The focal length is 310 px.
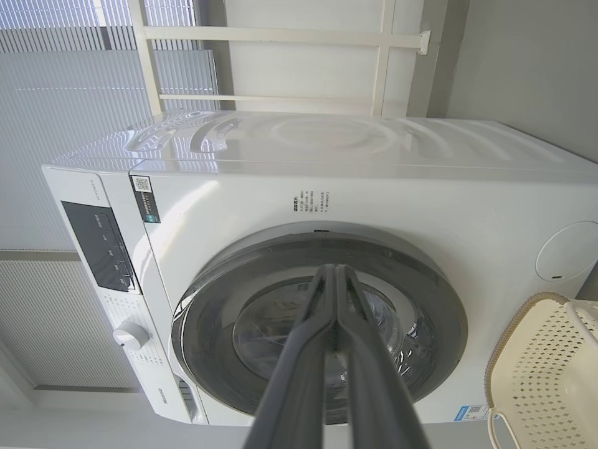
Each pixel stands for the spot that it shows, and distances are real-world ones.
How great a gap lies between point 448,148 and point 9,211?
66.00 inches

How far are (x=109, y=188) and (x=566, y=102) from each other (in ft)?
2.38

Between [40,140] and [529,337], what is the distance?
157.2cm

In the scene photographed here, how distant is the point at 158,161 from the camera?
408 millimetres

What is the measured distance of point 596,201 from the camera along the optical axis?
1.149ft

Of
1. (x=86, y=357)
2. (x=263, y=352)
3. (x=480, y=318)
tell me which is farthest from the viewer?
(x=86, y=357)

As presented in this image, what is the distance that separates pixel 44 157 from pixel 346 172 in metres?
1.32

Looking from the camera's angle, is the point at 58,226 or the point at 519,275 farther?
the point at 58,226

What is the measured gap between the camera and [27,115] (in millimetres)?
1123

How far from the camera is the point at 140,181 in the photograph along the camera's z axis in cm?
38.3

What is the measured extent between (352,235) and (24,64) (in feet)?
4.27

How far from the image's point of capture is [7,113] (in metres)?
1.12

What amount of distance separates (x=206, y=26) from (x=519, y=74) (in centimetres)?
86.2

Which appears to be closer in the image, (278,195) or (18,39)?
(278,195)

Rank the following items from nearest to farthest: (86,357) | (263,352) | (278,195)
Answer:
(278,195) < (263,352) < (86,357)

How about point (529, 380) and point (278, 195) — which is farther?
point (529, 380)

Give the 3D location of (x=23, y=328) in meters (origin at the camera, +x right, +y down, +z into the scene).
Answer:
(-1.432, 0.545, 1.662)

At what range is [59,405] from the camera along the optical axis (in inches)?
71.84

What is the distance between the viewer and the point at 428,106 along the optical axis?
2.937 feet

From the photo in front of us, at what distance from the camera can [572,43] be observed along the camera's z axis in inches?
18.46

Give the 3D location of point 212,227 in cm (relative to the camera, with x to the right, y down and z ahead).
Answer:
(-10.9, 0.5, 40.8)

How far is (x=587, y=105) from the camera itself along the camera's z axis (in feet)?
1.44

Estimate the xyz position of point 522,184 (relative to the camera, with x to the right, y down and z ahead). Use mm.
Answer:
(279, -49, 349)
